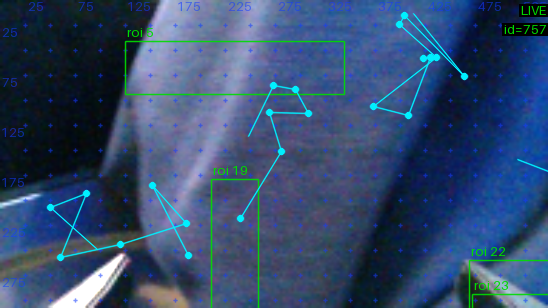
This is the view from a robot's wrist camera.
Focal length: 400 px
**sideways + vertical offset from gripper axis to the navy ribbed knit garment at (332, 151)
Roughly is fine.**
1 centimeter to the right and 3 centimeters up

